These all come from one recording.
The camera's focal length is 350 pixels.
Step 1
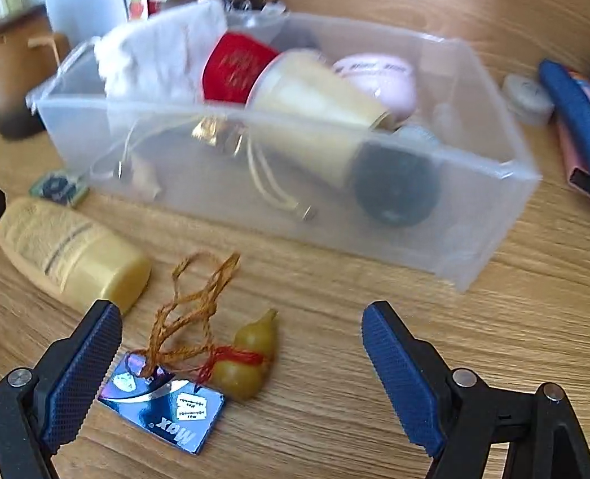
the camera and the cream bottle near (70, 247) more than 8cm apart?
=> Yes
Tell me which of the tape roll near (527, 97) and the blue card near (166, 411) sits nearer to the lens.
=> The blue card
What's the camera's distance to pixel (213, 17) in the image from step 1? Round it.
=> Approx. 22cm
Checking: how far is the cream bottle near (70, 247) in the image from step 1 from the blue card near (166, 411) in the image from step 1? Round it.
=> Approx. 9cm
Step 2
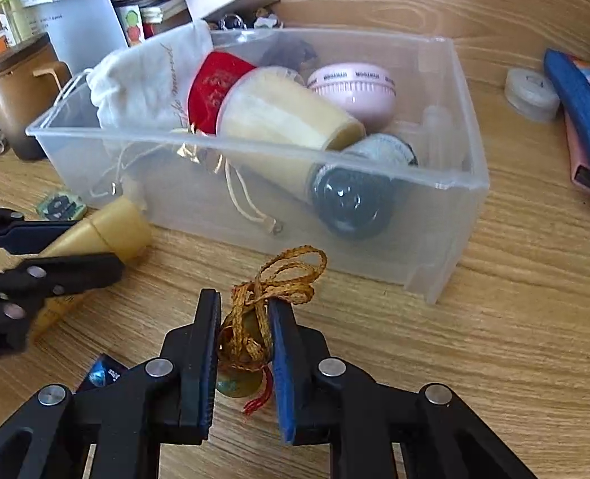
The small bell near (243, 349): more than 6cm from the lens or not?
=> Yes
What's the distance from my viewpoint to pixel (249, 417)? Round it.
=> Approx. 13cm
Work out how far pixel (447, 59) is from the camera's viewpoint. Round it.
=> Approx. 20cm
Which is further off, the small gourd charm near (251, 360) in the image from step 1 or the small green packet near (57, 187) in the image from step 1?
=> The small green packet
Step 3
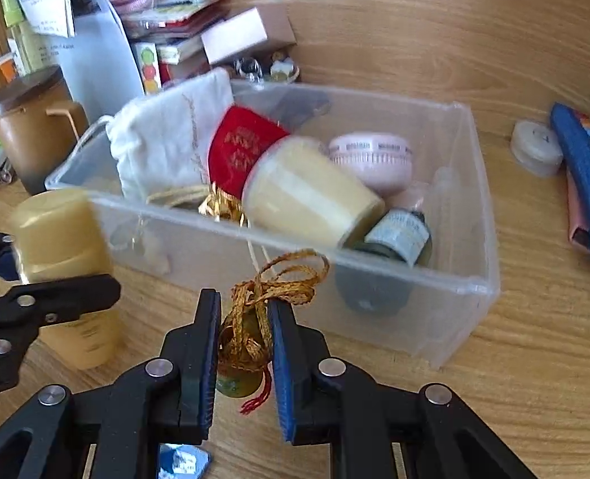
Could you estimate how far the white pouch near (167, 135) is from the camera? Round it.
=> Approx. 23cm
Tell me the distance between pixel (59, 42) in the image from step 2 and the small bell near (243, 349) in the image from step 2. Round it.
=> Approx. 42cm
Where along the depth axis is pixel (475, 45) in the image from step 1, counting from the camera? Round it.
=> Approx. 30cm
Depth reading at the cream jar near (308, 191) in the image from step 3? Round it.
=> Approx. 19cm
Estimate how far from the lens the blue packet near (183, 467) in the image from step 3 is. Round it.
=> Approx. 14cm
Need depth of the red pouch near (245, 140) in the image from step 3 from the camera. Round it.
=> Approx. 24cm
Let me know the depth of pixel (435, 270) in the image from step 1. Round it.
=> Approx. 17cm
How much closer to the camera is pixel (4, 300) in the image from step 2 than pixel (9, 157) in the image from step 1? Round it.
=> 13cm
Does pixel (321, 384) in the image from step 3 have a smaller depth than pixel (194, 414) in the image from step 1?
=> Yes
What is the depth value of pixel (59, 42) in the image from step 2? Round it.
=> Approx. 30cm
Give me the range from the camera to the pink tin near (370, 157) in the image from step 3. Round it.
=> Approx. 21cm
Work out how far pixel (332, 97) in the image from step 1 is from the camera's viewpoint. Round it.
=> Approx. 17cm
